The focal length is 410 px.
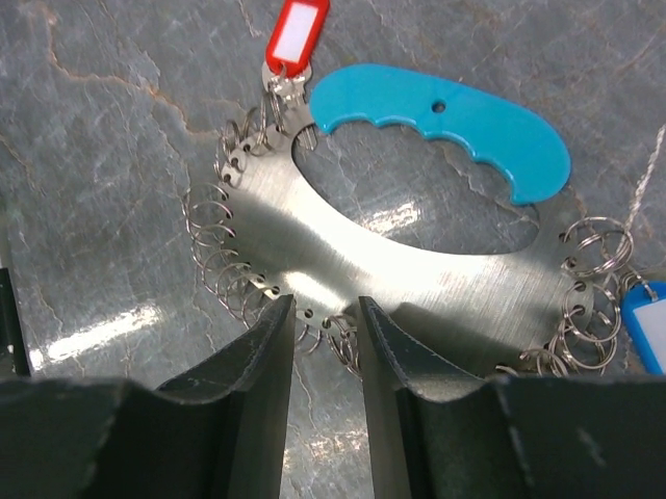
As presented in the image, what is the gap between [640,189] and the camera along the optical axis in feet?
0.511

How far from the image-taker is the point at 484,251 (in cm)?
17.0

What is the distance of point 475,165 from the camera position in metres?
0.174

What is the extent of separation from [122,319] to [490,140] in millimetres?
203

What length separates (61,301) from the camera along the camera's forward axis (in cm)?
22.9

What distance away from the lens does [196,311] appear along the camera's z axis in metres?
0.205

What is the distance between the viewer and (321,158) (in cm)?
19.3

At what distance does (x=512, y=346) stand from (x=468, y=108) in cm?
10.1

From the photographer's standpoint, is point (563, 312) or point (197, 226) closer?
point (563, 312)

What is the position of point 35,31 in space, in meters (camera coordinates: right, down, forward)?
(-0.185, -0.138, 0.253)

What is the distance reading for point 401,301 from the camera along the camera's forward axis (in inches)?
6.97

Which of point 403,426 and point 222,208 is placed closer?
point 403,426

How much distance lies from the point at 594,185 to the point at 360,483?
15.8 centimetres

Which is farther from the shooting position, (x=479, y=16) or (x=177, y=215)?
(x=177, y=215)

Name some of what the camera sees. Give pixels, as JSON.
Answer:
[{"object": "keyring", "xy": [416, 270]}]

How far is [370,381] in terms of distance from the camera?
111mm

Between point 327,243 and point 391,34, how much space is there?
0.102m

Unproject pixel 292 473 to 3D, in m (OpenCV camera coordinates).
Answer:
(-0.017, 0.102, 0.184)
